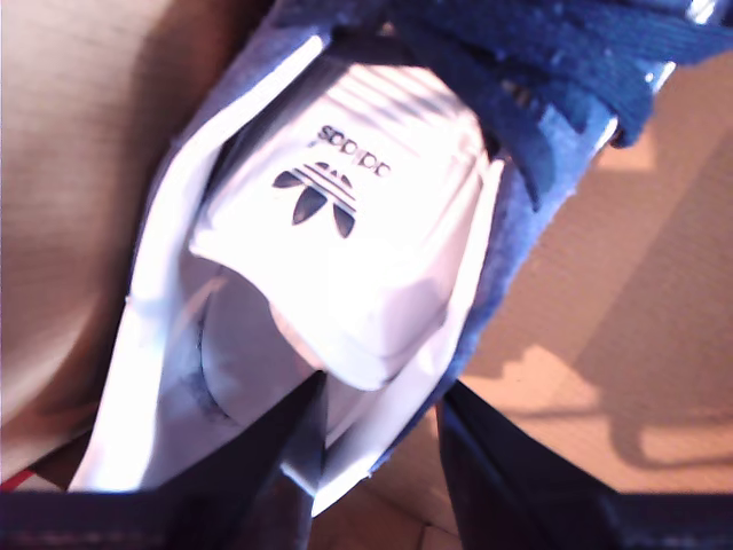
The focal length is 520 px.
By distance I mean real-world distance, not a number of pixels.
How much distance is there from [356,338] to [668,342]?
0.403 ft

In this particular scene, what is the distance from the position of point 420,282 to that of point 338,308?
1.8 cm

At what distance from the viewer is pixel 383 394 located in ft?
0.354

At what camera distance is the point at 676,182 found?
163 mm

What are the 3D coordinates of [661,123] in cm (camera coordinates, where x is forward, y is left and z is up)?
(16.1, -8.8, 4.7)

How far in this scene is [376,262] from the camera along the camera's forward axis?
10.5cm

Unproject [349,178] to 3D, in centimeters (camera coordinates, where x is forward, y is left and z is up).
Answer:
(10.4, 0.5, 1.9)

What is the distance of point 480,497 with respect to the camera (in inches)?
3.72

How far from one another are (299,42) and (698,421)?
176mm

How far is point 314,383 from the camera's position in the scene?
12.1 centimetres

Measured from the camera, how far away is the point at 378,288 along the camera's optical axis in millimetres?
106

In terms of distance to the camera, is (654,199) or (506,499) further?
(654,199)

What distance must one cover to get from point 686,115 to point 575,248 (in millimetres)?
51

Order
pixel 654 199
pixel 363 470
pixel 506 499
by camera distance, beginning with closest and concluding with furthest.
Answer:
pixel 506 499 < pixel 363 470 < pixel 654 199

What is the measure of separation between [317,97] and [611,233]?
0.370 ft

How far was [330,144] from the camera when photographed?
0.104m

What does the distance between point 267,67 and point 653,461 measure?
0.180 m

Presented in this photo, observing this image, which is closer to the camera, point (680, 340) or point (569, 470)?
point (569, 470)

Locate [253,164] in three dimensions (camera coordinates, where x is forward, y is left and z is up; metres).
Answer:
(0.109, 0.025, 0.023)

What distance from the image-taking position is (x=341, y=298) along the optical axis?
0.350ft

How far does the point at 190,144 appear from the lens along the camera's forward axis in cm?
10.5

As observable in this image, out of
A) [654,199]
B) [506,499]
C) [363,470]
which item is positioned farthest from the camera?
[654,199]
